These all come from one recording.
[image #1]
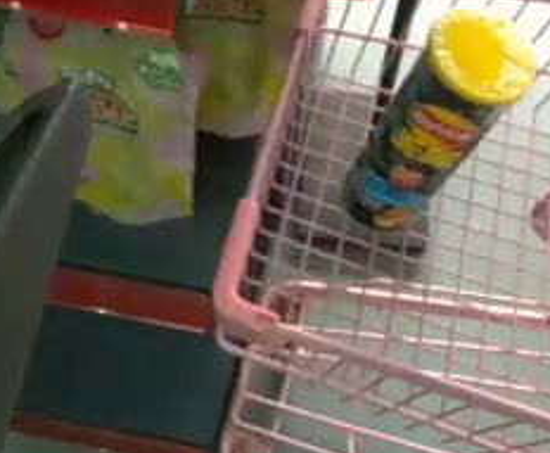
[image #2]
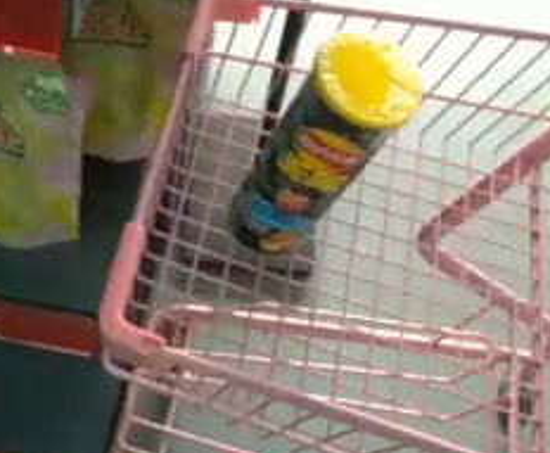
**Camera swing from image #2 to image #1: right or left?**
Left

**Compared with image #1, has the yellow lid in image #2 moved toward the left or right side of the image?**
Left

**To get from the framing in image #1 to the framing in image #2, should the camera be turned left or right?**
Right

